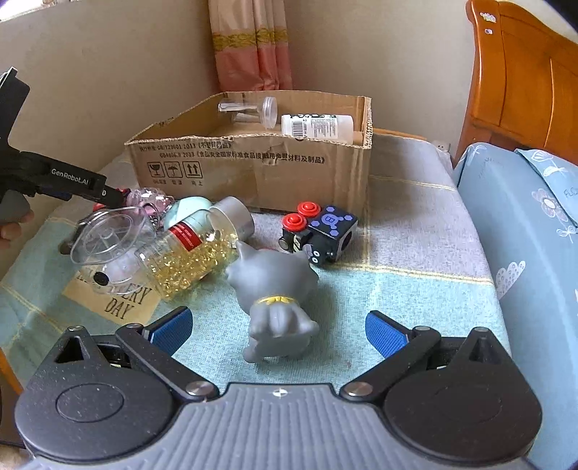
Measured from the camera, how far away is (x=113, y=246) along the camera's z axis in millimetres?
194

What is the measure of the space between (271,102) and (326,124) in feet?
0.463

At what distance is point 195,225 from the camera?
0.191 meters

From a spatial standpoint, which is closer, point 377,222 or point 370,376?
point 370,376

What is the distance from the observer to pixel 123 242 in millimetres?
197

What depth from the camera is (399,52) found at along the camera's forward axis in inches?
29.90

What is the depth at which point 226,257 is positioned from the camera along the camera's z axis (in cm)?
21.3

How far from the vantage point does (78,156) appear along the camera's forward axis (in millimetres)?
385

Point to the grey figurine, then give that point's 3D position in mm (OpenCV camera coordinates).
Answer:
(278,289), at (0, 24, 153)

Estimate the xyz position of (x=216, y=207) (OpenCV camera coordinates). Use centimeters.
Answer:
(-5.0, -3.2, 21.0)

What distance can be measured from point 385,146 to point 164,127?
0.324 m

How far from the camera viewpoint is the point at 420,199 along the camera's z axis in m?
0.277

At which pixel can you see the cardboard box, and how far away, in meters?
(253, 170), 0.233 meters

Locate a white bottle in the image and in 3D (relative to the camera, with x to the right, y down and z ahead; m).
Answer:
[318,127], at (0.045, -0.140, 0.287)

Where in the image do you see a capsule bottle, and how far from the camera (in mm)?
(195, 253), 188 mm

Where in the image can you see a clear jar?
[253,109]

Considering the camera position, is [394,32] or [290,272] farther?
[394,32]

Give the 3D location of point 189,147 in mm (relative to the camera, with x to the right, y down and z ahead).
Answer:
(-84, -94, 230)

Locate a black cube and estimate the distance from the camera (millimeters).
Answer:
(325, 231), 203 millimeters

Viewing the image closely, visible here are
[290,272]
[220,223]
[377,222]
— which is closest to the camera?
[290,272]

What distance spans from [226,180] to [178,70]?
0.594 metres

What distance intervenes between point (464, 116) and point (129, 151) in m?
1.092

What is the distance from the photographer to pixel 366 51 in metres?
0.800
